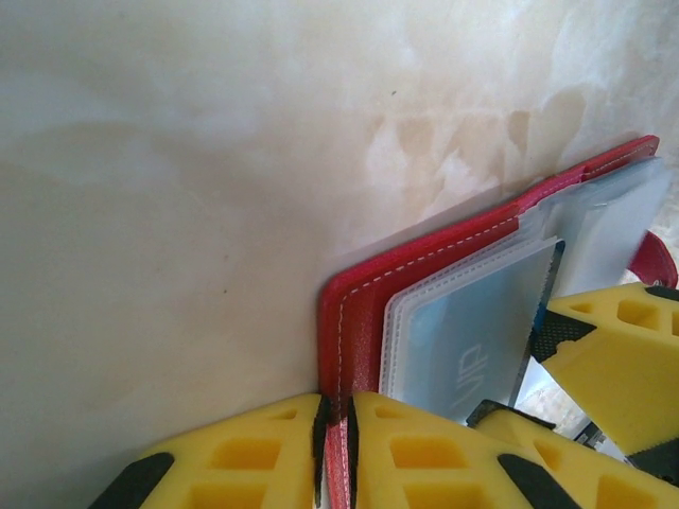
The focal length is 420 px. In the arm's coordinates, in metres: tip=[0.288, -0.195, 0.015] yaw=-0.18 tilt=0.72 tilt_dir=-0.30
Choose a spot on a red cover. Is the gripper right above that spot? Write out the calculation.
Red cover: at (352, 302)
Spot straight below the gripper: (336, 410)
Error right in the image: about 0.003 m
Error up in the image: about 0.029 m
Image right, in the arm's axes = (cos(yaw), sin(yaw)) = (cos(-0.18), sin(-0.18)) = (0.984, -0.179)
Image up, in the arm's axes = (-sin(yaw), cos(yaw)) = (0.179, 0.984)
Move = error right * image right + error up * image up = 0.003 * (0.984, -0.179) + 0.029 * (0.179, 0.984) = (0.008, 0.028) m
Goal = tip + move = (0.288, -0.195) + (0.008, 0.028) = (0.296, -0.167) m
Length of the move = sqrt(0.008^2 + 0.028^2) = 0.029 m
Lined up (within 0.02 m)? 0.029 >= 0.02, so no
